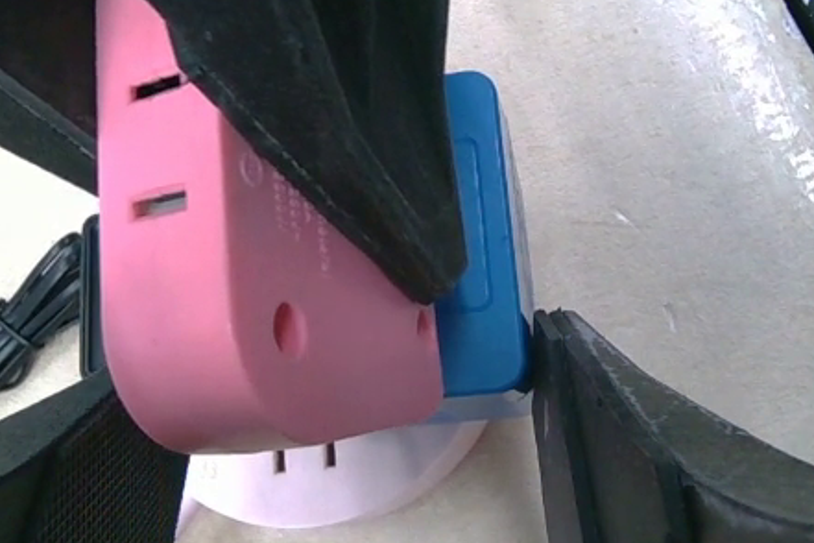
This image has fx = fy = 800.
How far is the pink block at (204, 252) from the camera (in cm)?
7.9
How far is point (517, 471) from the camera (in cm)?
20.7
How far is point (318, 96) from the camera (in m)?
0.08
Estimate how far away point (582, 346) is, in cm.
12.3
